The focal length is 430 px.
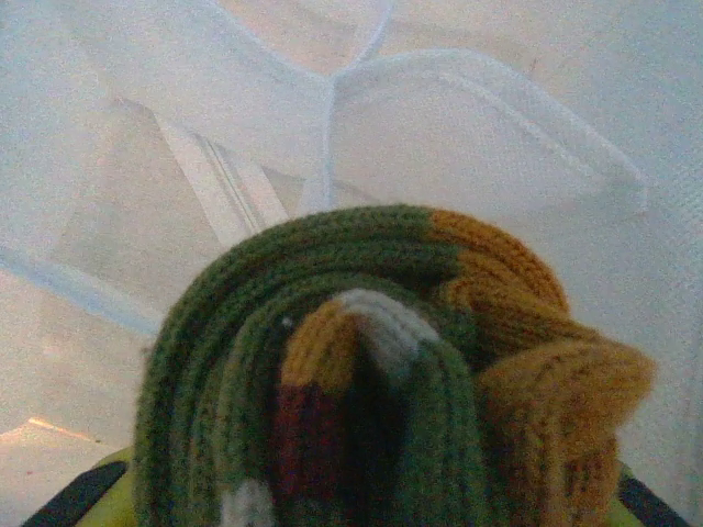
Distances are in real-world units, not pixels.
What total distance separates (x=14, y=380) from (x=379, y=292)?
15.1 cm

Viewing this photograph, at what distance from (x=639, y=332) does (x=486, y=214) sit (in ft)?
0.281

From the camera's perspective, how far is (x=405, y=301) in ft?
0.228

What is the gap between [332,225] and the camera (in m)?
0.075

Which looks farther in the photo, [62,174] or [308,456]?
[62,174]

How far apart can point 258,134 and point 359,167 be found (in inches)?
1.68

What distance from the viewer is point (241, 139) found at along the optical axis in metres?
0.170

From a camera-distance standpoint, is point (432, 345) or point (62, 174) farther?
point (62, 174)

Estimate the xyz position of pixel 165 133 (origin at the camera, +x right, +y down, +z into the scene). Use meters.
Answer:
(-0.073, -0.051, 0.167)

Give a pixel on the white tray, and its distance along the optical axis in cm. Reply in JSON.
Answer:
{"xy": [330, 121], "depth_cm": 17.5}

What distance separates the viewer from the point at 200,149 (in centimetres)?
16.8

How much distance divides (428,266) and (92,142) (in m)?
0.152

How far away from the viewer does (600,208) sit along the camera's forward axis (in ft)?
0.614

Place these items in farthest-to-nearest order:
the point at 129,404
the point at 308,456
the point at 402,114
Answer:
the point at 402,114, the point at 129,404, the point at 308,456

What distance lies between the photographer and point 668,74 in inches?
7.89

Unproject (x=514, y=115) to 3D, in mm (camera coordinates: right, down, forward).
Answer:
(70, -63, 183)

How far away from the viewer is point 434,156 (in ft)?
0.585

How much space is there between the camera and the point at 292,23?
0.178 metres

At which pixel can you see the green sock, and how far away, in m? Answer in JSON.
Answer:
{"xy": [385, 373], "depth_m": 0.065}
